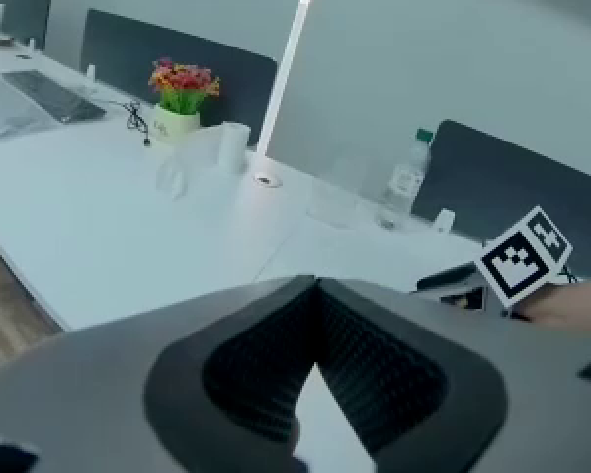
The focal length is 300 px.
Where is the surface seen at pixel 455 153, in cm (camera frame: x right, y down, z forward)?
(34.8, -16.2, 57.8)

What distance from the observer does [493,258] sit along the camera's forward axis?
27.9 cm

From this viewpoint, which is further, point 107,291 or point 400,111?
point 400,111

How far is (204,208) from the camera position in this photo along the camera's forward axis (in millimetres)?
494

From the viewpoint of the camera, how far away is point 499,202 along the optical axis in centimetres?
59.7

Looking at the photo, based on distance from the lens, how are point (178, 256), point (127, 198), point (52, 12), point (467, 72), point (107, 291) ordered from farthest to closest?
point (52, 12)
point (467, 72)
point (127, 198)
point (178, 256)
point (107, 291)

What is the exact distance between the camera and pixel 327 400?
0.297 metres

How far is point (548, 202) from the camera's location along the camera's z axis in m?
0.558

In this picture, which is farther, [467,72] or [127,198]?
[467,72]

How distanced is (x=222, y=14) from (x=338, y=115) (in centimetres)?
59.4

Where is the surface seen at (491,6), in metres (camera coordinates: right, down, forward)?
(0.585, -0.626, 0.587)

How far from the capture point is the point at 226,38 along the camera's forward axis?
3.012 feet

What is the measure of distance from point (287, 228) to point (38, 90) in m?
0.755

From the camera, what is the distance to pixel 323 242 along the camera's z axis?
1.705 feet

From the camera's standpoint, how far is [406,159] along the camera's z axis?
0.549 m

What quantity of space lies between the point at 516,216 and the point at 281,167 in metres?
0.578

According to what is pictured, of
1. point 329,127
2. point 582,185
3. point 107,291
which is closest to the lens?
point 107,291

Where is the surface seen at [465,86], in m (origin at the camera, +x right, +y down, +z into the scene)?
(0.513, -0.418, 0.726)

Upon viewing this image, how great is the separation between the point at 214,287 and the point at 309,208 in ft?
0.906

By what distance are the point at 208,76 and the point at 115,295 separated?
0.535 m

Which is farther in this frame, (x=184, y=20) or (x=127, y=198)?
(x=184, y=20)

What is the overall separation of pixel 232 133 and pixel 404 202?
0.379 meters

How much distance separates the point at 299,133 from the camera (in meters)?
0.984
